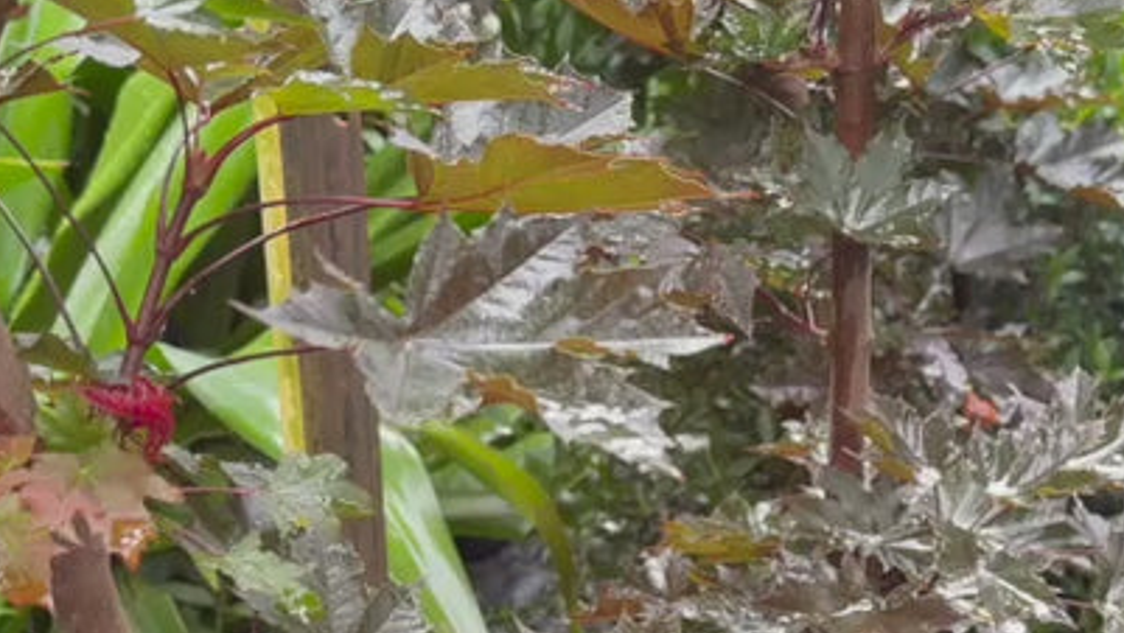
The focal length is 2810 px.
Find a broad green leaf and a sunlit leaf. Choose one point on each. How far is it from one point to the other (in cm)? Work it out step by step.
Broad green leaf: pixel (522, 326), depth: about 85.8 cm
Sunlit leaf: pixel (553, 180), depth: about 85.3 cm
Gap across the image: about 4.5 cm
Depth gap = 85.8 - 85.3 = 0.5 cm
Distance = sqrt(gap across the image^2 + depth gap^2) = sqrt(4.5^2 + 0.5^2) = 4.5 cm
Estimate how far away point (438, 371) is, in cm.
83.9
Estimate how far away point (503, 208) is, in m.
0.861
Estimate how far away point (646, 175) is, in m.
0.847
